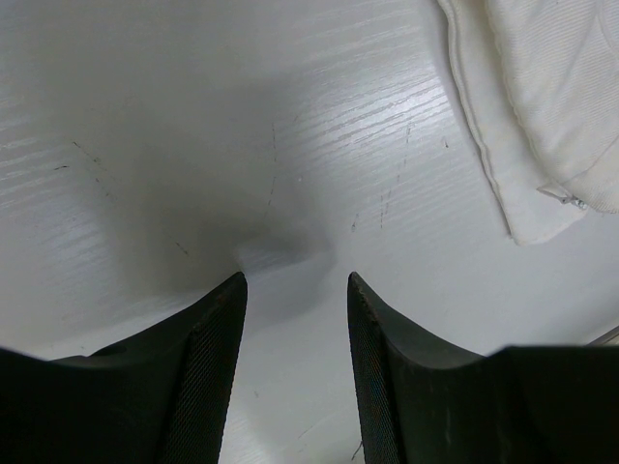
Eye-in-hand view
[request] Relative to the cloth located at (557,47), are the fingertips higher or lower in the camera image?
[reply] Lower.
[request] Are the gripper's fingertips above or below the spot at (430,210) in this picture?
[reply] Below.
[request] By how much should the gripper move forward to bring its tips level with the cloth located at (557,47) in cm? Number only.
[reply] 4.8
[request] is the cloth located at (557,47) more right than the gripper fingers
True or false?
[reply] True.
